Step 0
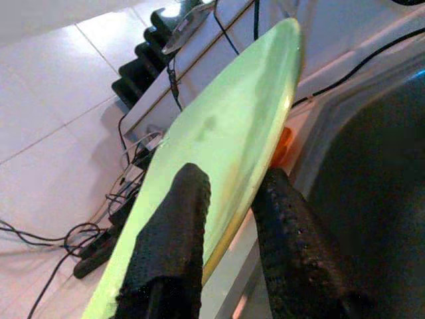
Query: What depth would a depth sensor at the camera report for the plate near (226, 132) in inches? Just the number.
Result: 7.9
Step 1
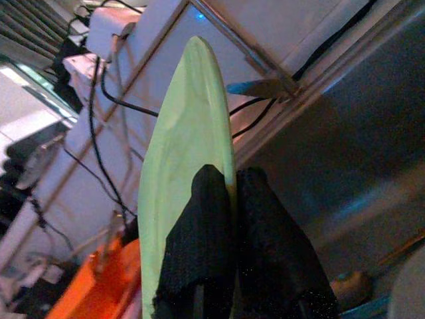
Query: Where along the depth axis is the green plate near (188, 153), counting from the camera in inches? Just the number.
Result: 6.7
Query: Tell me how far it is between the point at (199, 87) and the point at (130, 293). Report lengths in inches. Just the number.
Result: 12.6
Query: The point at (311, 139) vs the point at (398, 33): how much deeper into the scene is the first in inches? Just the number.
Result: 3.1
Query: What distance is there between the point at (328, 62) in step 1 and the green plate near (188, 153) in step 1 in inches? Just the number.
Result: 11.1
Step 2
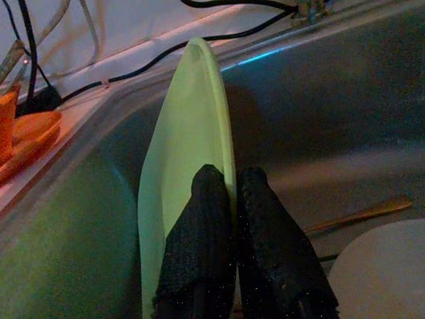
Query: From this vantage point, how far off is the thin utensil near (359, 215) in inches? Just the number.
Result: 12.0
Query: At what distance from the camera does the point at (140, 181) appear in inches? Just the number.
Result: 11.3
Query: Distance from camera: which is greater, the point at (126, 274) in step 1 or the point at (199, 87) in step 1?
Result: point at (126, 274) in step 1
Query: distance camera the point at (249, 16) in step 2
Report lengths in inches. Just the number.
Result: 13.2
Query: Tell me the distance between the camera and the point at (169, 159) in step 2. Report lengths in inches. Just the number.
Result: 8.1
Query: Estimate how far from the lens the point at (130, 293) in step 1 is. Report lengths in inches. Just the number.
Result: 14.0
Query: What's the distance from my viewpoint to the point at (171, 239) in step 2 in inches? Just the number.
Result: 2.6
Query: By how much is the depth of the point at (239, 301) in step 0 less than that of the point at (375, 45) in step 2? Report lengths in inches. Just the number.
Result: 2.5
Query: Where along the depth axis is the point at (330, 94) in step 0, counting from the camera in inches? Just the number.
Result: 17.3
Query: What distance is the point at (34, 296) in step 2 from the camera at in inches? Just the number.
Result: 7.0
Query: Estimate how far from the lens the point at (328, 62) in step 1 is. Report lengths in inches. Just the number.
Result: 14.0
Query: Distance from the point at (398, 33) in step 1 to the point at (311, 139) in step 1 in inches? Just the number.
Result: 5.8
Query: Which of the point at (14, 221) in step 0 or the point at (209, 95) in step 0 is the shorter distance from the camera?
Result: point at (209, 95) in step 0
